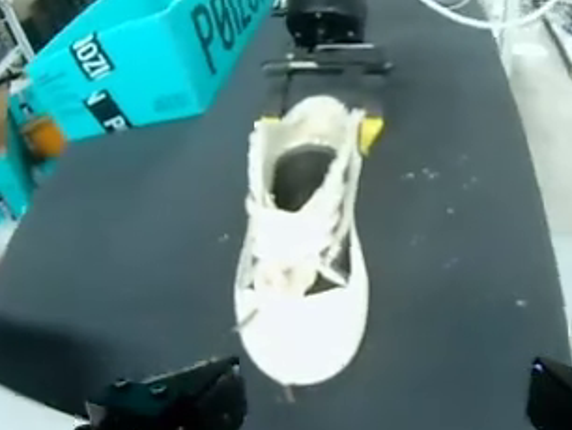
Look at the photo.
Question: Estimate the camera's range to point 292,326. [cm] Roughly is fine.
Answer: 25 centimetres.

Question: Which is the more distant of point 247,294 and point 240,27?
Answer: I'd go with point 240,27.

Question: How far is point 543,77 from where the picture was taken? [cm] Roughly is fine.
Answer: 150 centimetres from the camera.

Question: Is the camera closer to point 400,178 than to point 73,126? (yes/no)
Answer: Yes.

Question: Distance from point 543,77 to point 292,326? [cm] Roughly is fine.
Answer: Roughly 187 centimetres.

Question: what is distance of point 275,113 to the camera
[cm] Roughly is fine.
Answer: The depth is 48 centimetres.

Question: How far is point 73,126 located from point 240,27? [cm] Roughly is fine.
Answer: ~31 centimetres

